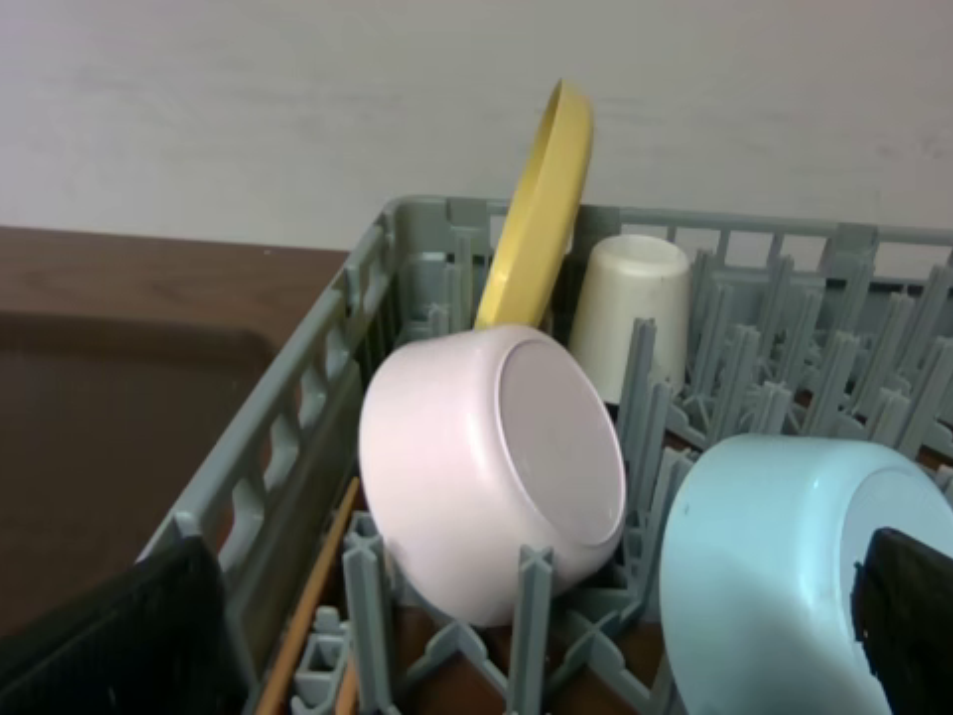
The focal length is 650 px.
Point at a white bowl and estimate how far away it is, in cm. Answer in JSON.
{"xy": [487, 443], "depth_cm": 20.7}
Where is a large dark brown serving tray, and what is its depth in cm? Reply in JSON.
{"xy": [68, 410], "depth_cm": 37.9}
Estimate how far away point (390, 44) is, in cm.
52.1
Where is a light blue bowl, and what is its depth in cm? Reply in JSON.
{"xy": [787, 499], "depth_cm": 18.4}
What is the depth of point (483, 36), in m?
0.516
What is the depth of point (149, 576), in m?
0.075
